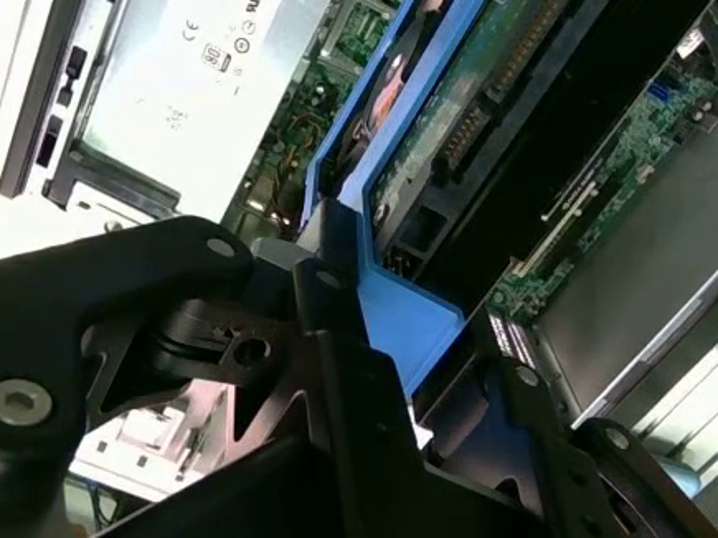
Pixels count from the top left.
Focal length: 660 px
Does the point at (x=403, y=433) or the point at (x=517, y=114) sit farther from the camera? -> the point at (x=517, y=114)
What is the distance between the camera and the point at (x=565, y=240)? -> roughly 19.2 in
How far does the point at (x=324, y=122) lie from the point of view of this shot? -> roughly 17.7 in
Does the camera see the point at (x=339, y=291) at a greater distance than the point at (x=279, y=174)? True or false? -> false
